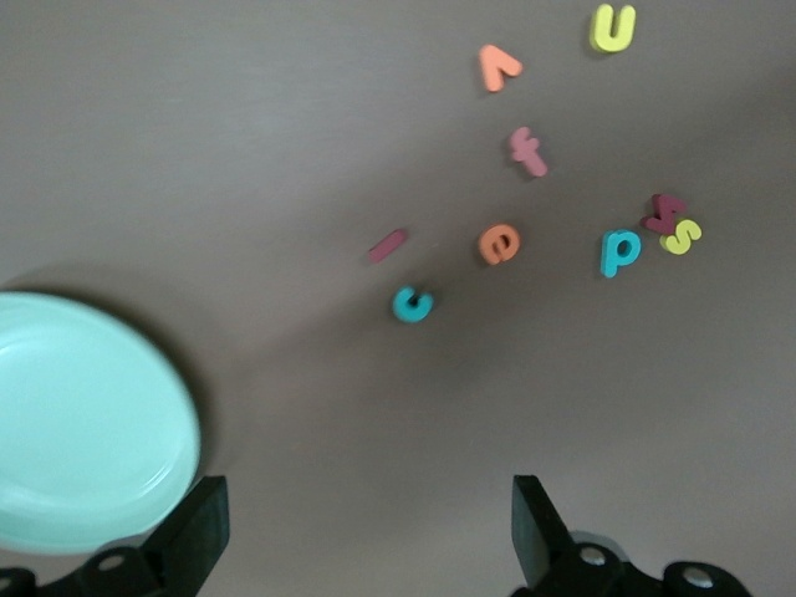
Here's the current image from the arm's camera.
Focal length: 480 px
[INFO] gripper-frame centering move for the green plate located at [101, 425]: left by 203 mm / down by 39 mm
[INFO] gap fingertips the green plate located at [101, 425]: 268 mm
